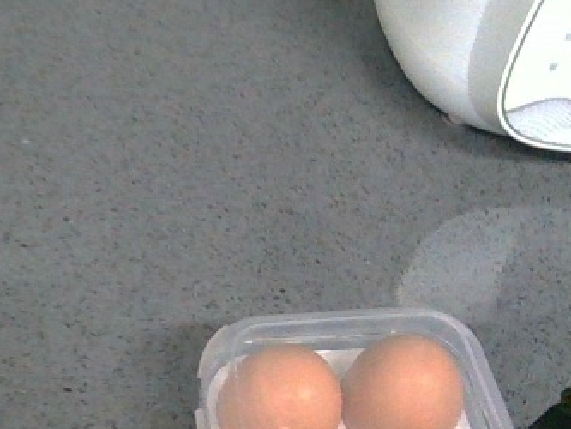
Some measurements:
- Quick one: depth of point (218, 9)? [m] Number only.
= 0.498
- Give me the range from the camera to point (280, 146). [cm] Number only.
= 39.8
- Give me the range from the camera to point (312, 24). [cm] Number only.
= 50.1
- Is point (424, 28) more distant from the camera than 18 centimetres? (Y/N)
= Y
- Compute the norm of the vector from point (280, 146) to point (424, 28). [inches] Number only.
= 4.0
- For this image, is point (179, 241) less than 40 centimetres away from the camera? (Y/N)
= Y
